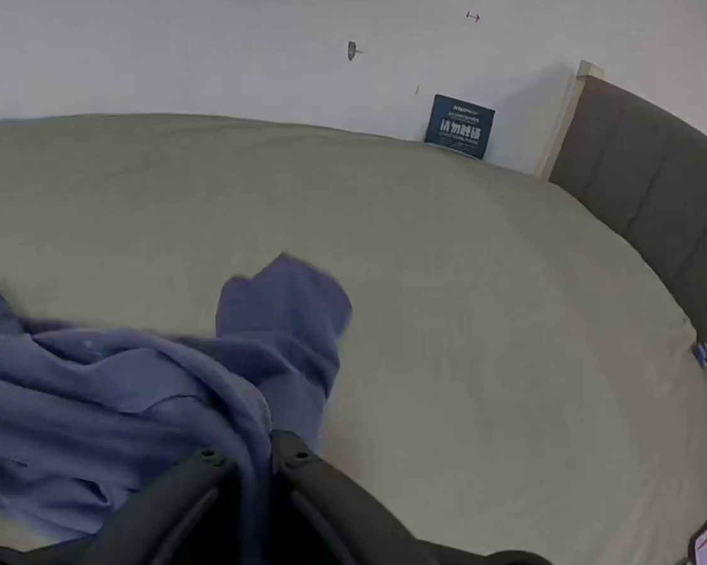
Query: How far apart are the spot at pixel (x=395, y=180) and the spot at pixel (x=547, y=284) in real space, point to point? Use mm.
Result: 290 millimeters
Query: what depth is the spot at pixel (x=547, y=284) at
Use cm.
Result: 44.6 centimeters
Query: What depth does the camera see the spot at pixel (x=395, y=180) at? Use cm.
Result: 58.7 centimeters
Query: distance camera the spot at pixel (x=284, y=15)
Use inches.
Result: 25.7 inches
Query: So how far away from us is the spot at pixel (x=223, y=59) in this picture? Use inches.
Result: 27.2 inches
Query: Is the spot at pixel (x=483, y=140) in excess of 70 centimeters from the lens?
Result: yes
